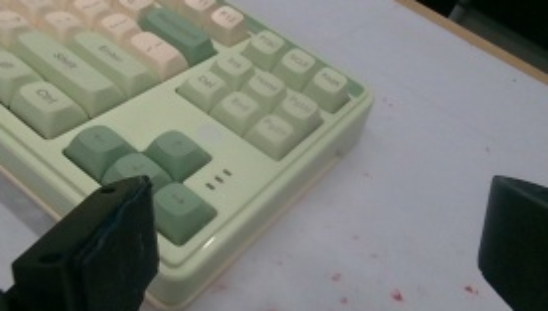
Going by depth from the camera, is the spot at (293, 136) the nearer one relative to the spot at (391, 78)?
yes
Looking at this photo, what's the depth of the spot at (90, 164)? Measure in cm. Use a full sentence.
The spot at (90, 164) appears at a camera distance of 15.3 cm.
What distance is the spot at (277, 276) from the camera at? Measure in cm. Use a full sentence.
The range from the camera to the spot at (277, 276) is 16.9 cm.
Along the viewing direction, how far away is the spot at (144, 284)? Measure in cm. Use a full sentence.
Along the camera's viewing axis, the spot at (144, 284) is 9.0 cm out.
